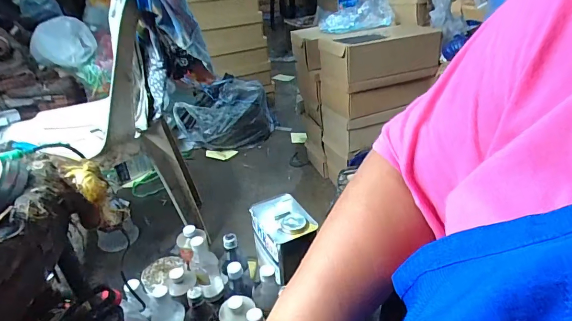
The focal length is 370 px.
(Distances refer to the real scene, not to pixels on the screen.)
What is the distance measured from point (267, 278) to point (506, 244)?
653 mm

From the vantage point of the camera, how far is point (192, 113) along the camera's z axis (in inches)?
60.38

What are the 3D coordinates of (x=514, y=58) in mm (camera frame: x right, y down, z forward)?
(118, -52, 190)

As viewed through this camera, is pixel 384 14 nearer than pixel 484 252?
No

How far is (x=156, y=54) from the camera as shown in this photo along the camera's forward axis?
0.826 meters

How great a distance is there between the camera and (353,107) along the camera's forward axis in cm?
106.1

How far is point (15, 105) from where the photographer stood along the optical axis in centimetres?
147.0

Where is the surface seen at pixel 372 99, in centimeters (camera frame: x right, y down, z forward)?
(24.9, -17.6, 107.3)

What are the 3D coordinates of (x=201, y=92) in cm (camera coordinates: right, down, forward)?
(-37.5, -30.4, 166.8)

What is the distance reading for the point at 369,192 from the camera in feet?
0.994

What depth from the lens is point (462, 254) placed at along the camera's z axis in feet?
0.566

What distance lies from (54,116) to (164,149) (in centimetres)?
33.7

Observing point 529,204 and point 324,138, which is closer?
point 529,204

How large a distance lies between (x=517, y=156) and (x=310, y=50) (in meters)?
1.002

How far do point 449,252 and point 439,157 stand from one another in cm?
9.7

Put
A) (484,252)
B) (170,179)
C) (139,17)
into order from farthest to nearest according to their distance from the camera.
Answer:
(170,179) > (139,17) > (484,252)

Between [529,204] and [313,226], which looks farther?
[313,226]

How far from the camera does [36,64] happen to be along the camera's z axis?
5.038 ft

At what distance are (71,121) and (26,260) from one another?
0.786m

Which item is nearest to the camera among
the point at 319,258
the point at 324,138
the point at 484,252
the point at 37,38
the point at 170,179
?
the point at 484,252

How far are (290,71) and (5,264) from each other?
2.380 metres

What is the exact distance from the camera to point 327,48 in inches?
40.60

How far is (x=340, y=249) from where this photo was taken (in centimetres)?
28.5
